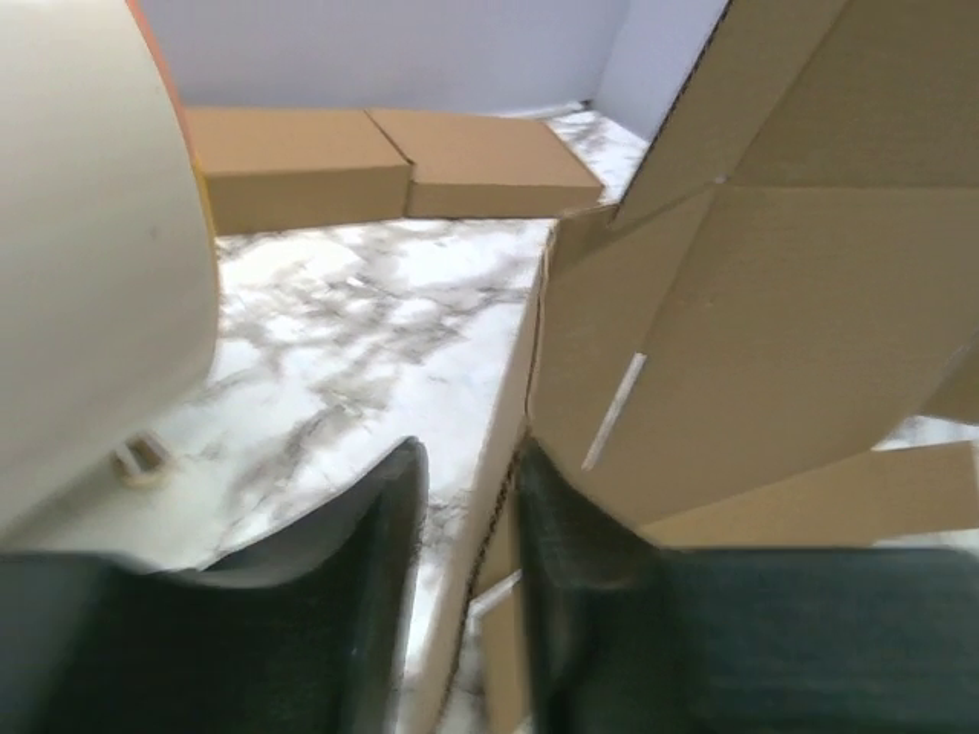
Question: Would panning the wrist camera slightly left bring the cardboard seen at (731, 328) nearer the image centre?
Answer: No

Question: Which half, top or bottom, does the box seen at (283, 168) occupy after the frame is given a three-quarter turn anticlockwise?
Answer: Top

Question: In standard image coordinates, is the x value of the cream drum greater than half the image width?
Answer: No

